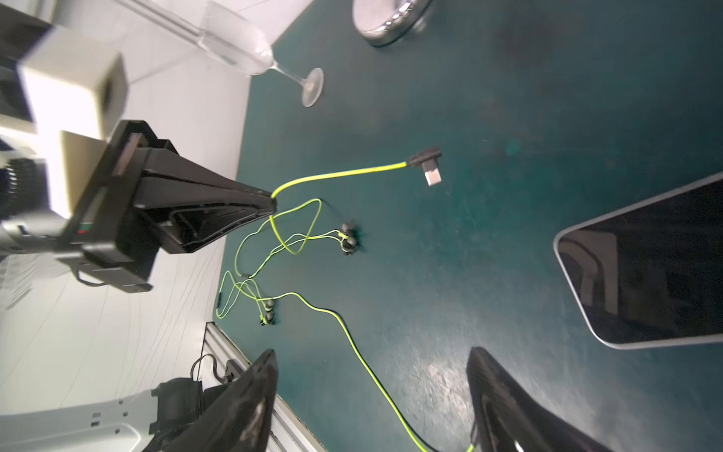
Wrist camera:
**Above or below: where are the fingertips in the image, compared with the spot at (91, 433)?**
above

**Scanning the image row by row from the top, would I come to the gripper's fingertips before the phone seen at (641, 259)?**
no

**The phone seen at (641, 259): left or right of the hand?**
right

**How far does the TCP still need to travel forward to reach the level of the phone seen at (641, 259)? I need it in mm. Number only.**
68

